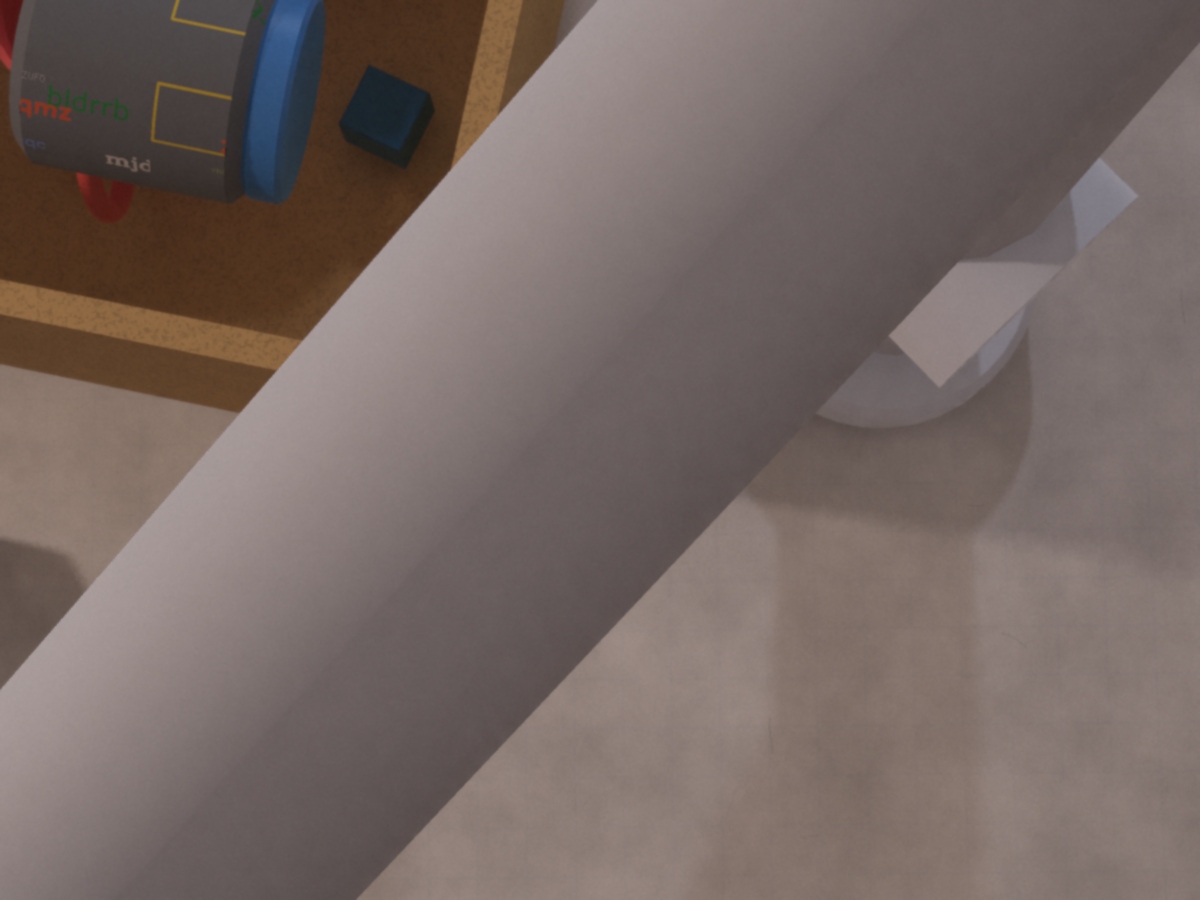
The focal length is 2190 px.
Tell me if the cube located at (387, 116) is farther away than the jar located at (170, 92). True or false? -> True
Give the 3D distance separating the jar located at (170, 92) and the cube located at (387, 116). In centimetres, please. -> 18 cm
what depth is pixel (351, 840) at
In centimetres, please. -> 39 cm
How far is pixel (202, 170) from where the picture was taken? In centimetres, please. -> 81 cm
